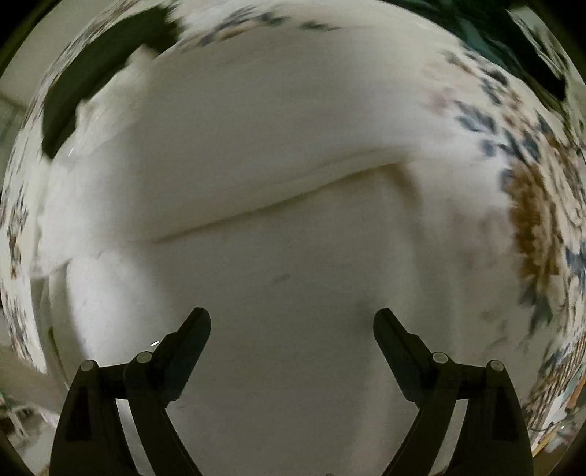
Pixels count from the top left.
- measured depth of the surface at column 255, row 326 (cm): 11.6
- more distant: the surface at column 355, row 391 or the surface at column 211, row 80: surface at column 211, row 80
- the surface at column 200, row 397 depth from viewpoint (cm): 11.0
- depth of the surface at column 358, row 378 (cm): 10.8
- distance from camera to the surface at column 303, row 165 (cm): 12.2
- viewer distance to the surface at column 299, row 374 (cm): 11.1
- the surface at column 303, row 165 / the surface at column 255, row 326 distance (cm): 9.3
